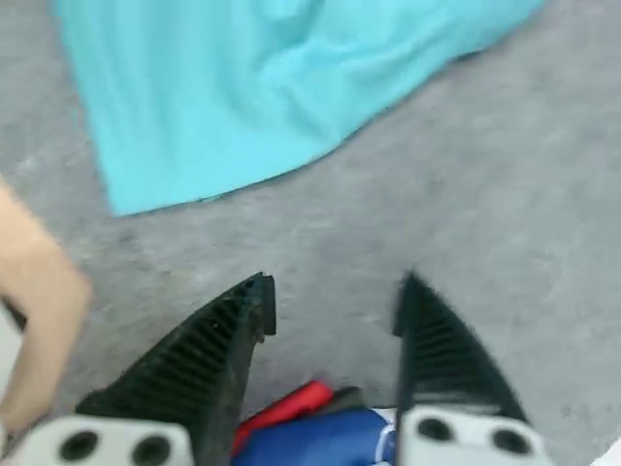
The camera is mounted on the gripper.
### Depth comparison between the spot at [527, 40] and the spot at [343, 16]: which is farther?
The spot at [527, 40]

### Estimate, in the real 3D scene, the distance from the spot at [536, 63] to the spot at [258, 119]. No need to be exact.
Approx. 0.15 meters

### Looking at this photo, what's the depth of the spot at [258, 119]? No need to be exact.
Approx. 0.21 meters

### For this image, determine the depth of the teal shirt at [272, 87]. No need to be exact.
Approx. 0.21 meters

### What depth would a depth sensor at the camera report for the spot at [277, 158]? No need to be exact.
Approx. 0.21 meters

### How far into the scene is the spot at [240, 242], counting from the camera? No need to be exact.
Approx. 0.21 meters

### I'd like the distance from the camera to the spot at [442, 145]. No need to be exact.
Approx. 0.23 meters

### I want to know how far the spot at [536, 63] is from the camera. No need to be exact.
Approx. 0.23 meters

